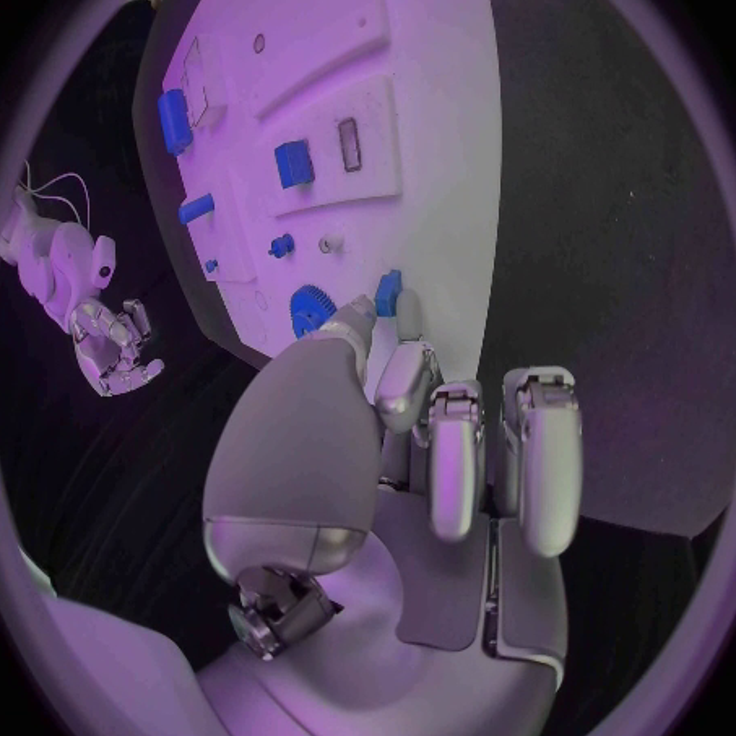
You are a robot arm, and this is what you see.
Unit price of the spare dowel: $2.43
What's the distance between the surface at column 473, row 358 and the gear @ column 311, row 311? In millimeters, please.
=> 133 millimetres
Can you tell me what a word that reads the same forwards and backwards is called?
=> It is called a palindrome.
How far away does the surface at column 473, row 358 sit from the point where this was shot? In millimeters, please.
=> 140 millimetres
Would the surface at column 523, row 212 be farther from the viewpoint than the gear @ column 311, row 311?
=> nope
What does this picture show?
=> It shows my robotic hand reaching toward a white board with blue parts on it, with another robotic hand off to the left.
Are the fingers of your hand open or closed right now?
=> My thumb and index finger are nearly closed together, while the other fingers are partly curled.
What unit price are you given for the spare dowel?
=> The spare dowel's unit price is $2.43.
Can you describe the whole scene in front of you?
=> My grey robotic hand is in the foreground, reaching over a white surface that holds several blue parts, including a toothed gear and some blocks. Another robotic hand is visible on the left, and the surroundings are dark with a purple tint over the view.
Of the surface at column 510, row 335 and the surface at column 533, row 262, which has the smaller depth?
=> the surface at column 533, row 262
